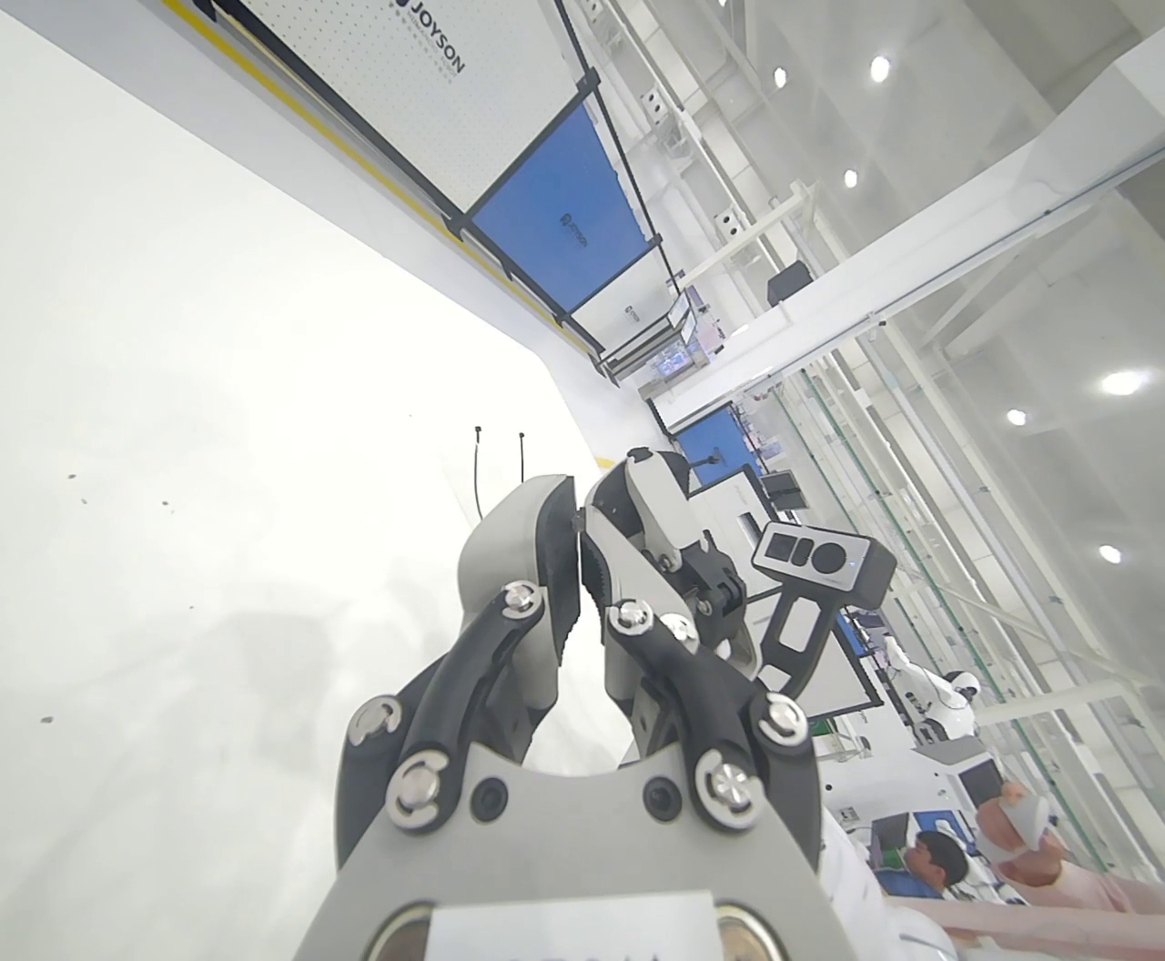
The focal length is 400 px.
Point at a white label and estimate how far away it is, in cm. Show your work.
Pixel: (644, 925)
Edges: (430, 925), (715, 925)
Apparent span = 715 - 430 = 285 px
Physical span ~ 3.3 cm
Distance from the camera = focal length * physical span / apparent span = 400 * 3.3 / 285 = 4.6 cm
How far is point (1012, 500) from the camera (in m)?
3.360
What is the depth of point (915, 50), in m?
2.557
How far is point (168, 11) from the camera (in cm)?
105.2
